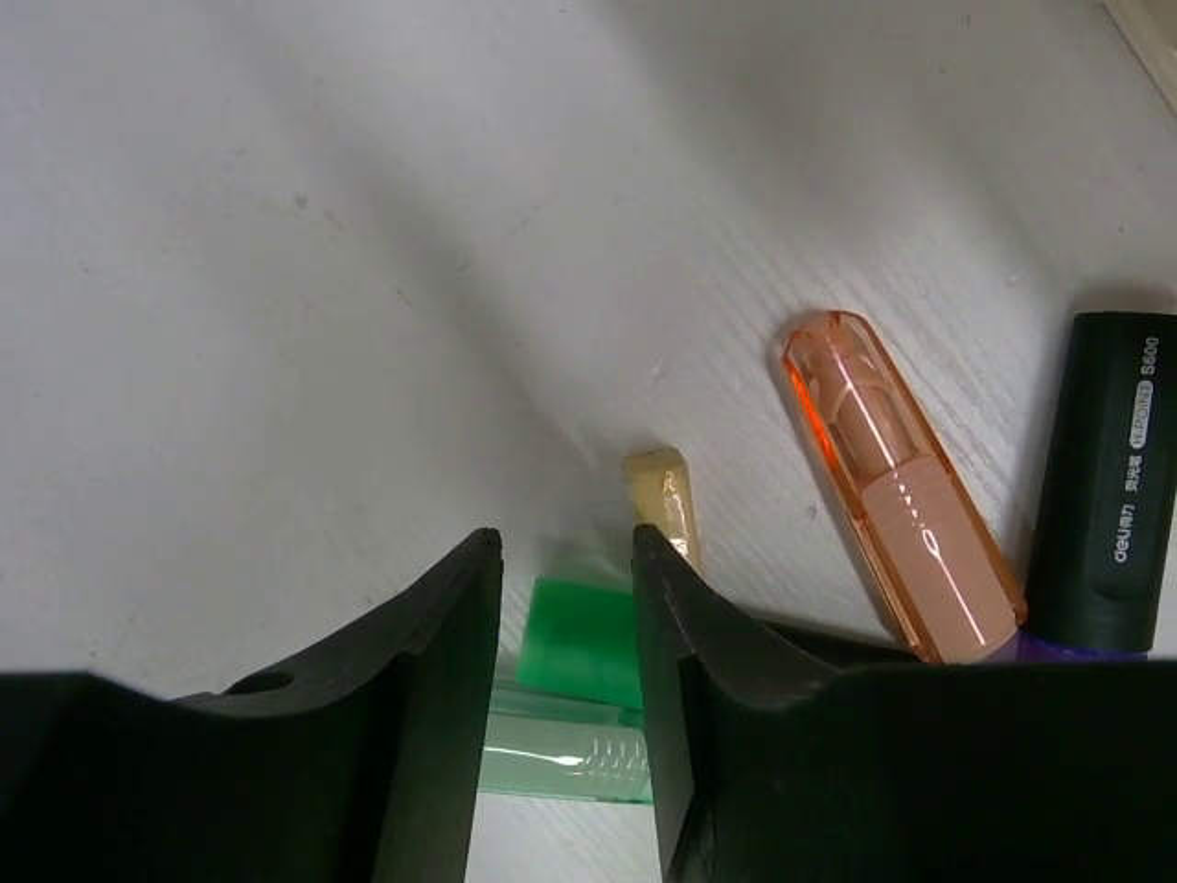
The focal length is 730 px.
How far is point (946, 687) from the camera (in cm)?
3.3
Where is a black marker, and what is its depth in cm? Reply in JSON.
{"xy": [1113, 479], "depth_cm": 15.3}
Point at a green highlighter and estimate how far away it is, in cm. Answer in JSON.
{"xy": [585, 644], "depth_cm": 16.2}
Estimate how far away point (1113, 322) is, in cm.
15.1
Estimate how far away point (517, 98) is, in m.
0.158
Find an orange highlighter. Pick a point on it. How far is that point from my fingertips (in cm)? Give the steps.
Where the fingertips would meet: pixel (566, 540), depth: about 14.9 cm
Orange highlighter: pixel (905, 516), depth: about 15.7 cm
Forward = object depth - fingertip depth = 15.7 - 14.9 = 0.8 cm
Right of the fingertips: about 7.3 cm
Down from the fingertips: about -0.4 cm
Straight-line distance = sqrt(forward^2 + right^2 + down^2) = sqrt(0.8^2 + 7.3^2 + (-0.4)^2) = 7.4 cm
